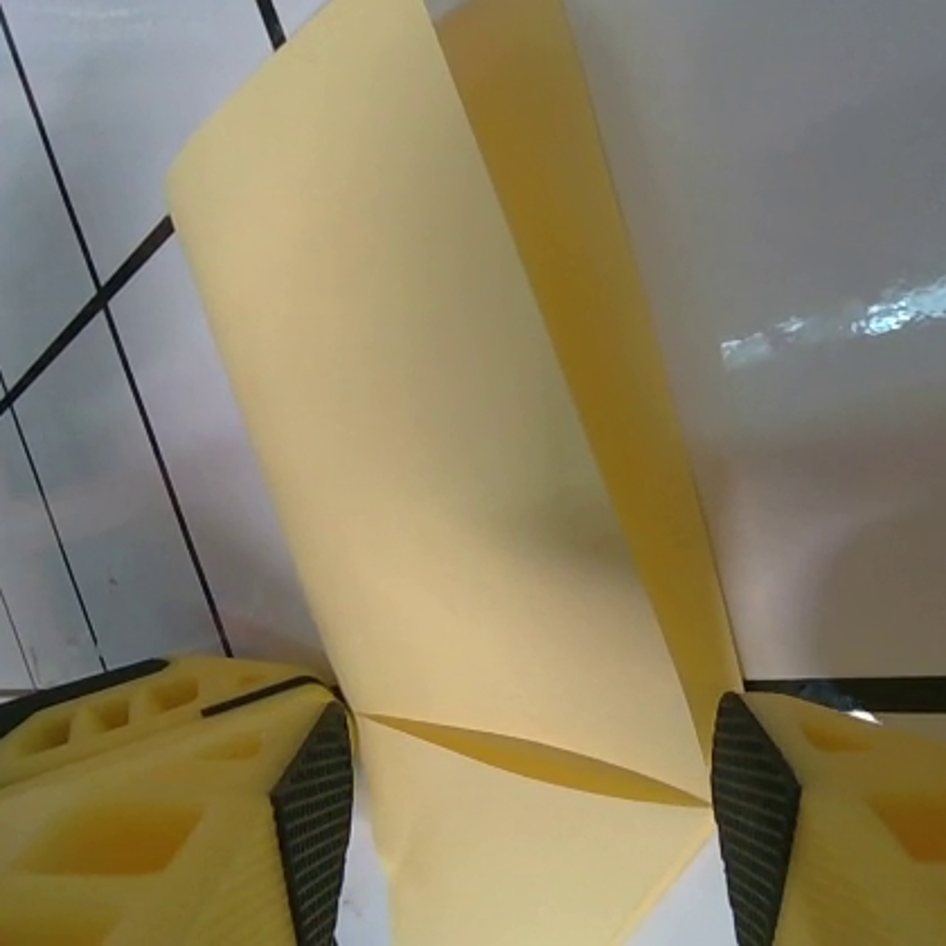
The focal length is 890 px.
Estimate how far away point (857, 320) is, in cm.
8.5
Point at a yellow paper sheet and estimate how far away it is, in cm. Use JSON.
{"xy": [465, 568], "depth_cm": 12.9}
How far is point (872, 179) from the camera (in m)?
0.08
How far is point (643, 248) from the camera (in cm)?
10.0
